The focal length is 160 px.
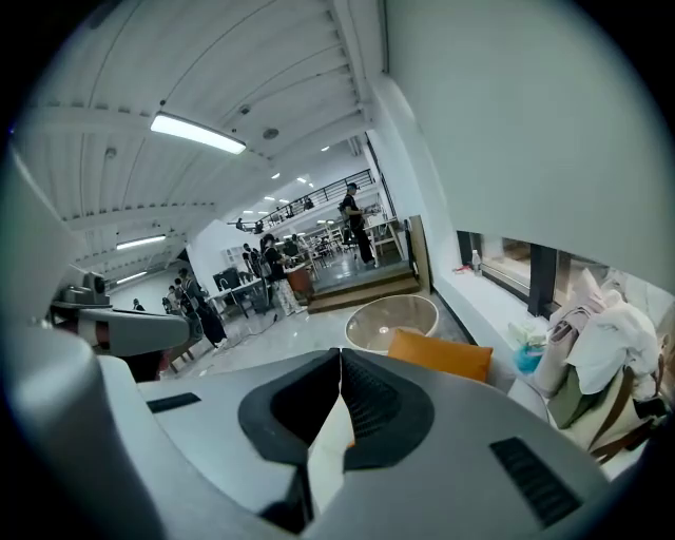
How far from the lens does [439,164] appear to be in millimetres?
1078

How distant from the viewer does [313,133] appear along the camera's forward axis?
7.287ft

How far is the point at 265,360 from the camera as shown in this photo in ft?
5.707

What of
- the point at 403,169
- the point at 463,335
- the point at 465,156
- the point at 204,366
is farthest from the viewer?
the point at 204,366

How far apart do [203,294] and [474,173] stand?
3.775 metres

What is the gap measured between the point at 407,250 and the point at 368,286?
2.911ft

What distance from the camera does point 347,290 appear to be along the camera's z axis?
8.961 ft

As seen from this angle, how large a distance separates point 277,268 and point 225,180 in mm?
2068

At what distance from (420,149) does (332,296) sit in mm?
2436

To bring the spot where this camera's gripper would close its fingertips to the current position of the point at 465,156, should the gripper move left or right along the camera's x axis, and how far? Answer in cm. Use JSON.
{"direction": "right", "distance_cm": 76.9}

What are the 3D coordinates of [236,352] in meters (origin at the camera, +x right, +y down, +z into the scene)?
(-1.616, 1.275, 2.074)

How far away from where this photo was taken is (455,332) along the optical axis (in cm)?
116.0

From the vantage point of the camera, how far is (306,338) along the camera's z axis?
197.6 centimetres

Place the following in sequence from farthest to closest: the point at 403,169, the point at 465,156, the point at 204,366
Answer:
the point at 204,366
the point at 403,169
the point at 465,156

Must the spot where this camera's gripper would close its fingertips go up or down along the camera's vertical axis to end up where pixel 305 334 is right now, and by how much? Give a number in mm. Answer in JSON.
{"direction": "down", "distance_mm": 814}

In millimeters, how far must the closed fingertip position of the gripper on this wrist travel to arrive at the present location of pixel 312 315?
2580

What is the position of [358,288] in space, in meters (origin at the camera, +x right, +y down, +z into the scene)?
(0.296, 0.295, 2.667)

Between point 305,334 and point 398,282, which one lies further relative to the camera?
point 398,282

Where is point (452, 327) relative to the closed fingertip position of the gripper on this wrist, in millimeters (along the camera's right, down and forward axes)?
(1026, 459, 1124)

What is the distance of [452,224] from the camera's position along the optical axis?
1.250 metres

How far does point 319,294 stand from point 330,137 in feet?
9.097

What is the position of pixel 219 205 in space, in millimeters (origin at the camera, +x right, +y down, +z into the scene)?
(-2950, -1614, 3202)

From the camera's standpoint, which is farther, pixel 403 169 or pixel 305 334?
pixel 305 334

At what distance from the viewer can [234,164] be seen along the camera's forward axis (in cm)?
216.2

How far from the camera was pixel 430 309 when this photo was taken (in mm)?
963

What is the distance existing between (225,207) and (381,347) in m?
4.301
